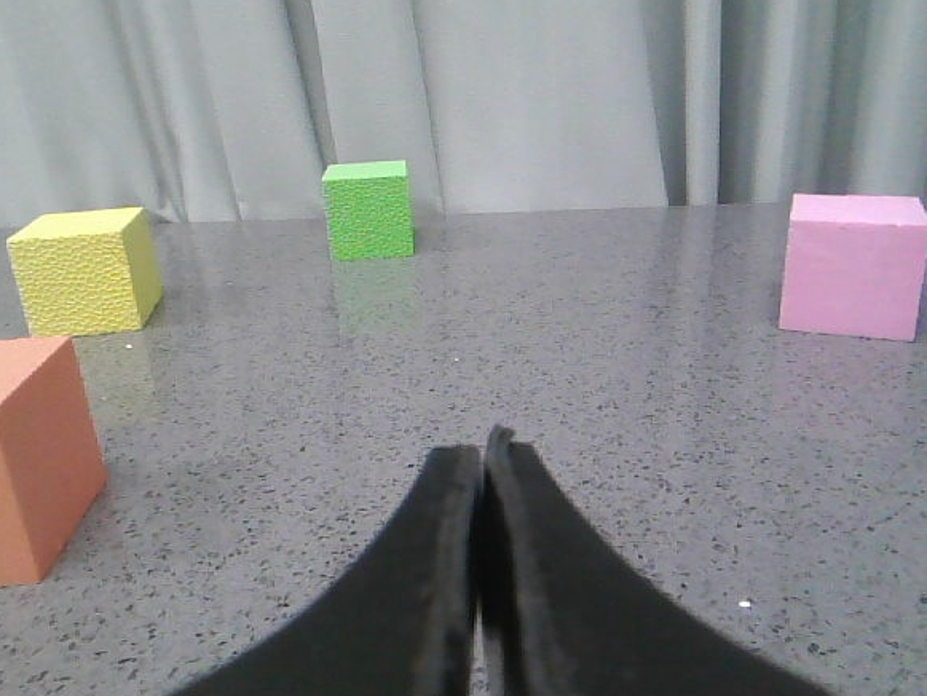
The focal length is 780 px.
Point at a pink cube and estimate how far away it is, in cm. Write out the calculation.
Position in the image: (855, 246)
Edges: (849, 334), (863, 197)
Size in the image = √((863 - 849)² + (334 - 197)²) = 138 px
Physical size ≈ 7.4 cm
Distance from the camera = focal length · physical size / size in the image = 780 · 7.4 / 138 = 41.8 cm
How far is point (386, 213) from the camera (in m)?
0.564
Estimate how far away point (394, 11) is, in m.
0.631
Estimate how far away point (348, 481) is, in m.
0.299
